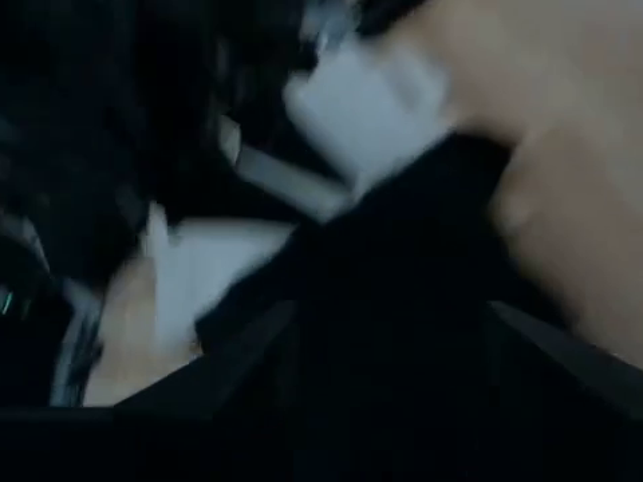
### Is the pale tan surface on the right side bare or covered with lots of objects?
The part of the tan surface on the right looks mostly bare.

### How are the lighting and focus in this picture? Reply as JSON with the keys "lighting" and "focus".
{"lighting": "dim", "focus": "blurry"}

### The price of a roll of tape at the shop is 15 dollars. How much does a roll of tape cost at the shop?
15 dollars

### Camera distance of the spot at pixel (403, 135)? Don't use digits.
Thirty-five centimetres

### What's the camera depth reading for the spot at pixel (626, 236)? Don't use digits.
Twenty-one centimetres

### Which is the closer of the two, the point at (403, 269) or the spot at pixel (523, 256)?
The spot at pixel (523, 256)

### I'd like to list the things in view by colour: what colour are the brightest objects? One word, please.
White

